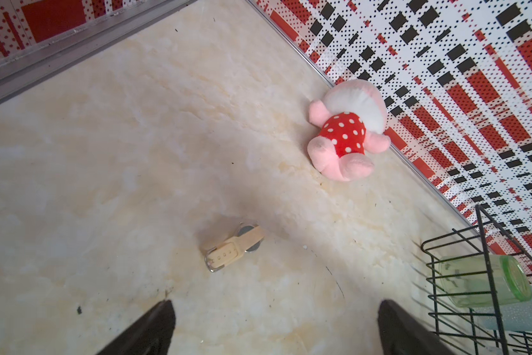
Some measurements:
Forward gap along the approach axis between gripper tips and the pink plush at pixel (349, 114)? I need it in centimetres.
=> Looks like 28.9 cm.
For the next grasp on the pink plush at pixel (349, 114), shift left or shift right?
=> Right, that's it.
